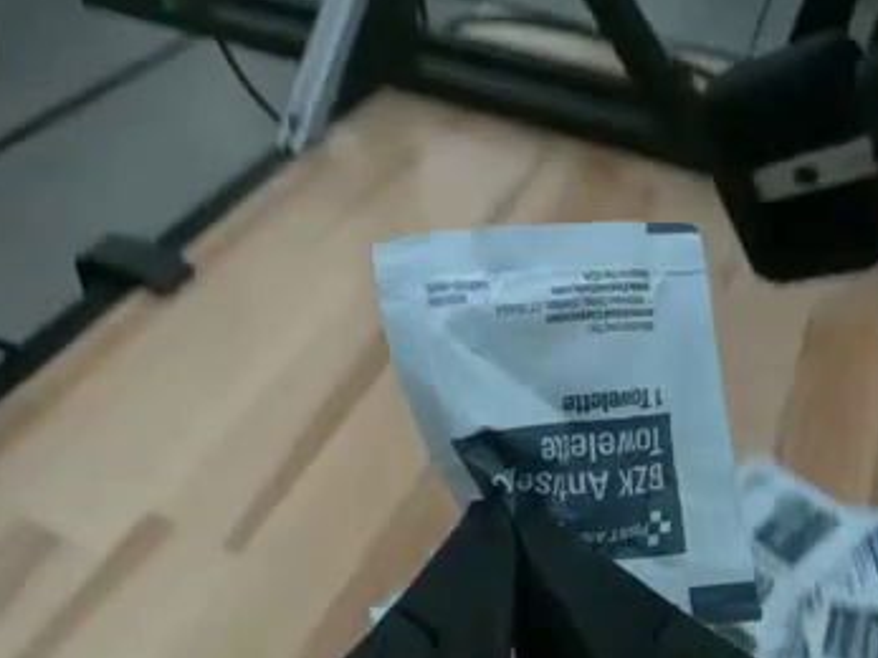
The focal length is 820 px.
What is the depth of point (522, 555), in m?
0.090
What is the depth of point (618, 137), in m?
0.548
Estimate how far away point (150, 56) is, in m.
2.279
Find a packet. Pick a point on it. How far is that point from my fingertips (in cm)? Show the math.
Where the fingertips would meet: at (510, 537), depth ≈ 10.9 cm
Packet: at (550, 335), depth ≈ 11.5 cm
Ahead = object depth − fingertip depth = 11.5 − 10.9 = 0.6 cm
Right of the fingertips ≈ 0.6 cm
Down from the fingertips ≈ -2.7 cm
Distance = √(ahead² + right² + down²) = √(0.6² + 0.6² + (-2.7)²) = 2.8 cm
